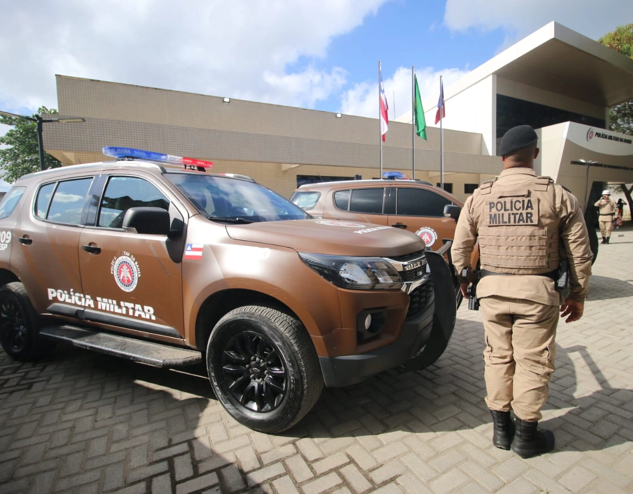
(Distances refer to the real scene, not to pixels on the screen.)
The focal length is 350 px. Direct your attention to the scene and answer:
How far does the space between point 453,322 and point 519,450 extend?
84 centimetres

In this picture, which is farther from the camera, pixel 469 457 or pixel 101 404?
pixel 101 404

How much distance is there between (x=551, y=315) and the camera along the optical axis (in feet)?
6.49

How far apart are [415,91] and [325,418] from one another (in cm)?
1530

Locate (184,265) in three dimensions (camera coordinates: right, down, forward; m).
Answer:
(-0.90, 0.12, 2.41)

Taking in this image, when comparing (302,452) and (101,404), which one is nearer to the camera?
(302,452)

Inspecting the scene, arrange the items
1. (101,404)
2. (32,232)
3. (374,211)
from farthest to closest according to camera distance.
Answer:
(374,211) → (32,232) → (101,404)

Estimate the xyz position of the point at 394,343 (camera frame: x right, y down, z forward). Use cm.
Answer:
(47, 58, 213)

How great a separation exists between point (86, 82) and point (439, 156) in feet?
52.1

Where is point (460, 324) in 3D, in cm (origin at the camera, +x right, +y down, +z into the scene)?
(178, 96, 436)

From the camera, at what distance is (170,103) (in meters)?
14.6

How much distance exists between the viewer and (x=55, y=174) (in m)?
3.38

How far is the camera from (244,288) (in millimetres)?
2199

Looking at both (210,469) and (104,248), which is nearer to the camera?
(210,469)

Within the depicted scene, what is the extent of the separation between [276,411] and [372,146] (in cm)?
1548

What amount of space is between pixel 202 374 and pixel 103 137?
10782mm

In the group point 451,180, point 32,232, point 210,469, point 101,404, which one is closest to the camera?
point 210,469

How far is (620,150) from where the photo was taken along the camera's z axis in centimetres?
2534

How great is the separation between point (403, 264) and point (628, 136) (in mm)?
33644

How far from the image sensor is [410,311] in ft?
7.45

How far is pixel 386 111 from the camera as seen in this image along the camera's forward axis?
47.4 feet

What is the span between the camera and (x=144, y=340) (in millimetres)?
2812

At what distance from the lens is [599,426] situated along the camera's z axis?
2.29m
